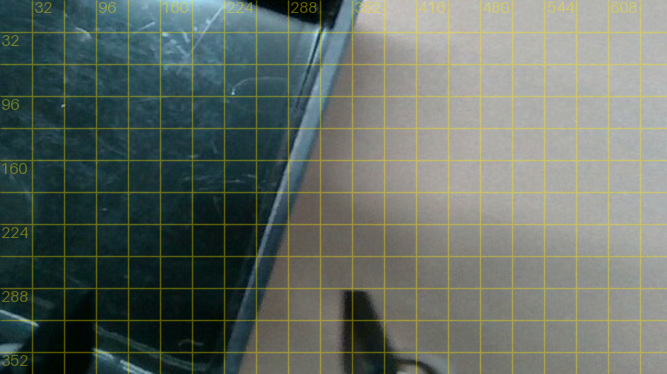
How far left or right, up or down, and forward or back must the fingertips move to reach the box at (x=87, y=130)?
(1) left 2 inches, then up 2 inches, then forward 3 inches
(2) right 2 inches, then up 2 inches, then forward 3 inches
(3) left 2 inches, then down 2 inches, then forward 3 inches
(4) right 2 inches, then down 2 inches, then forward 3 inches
1
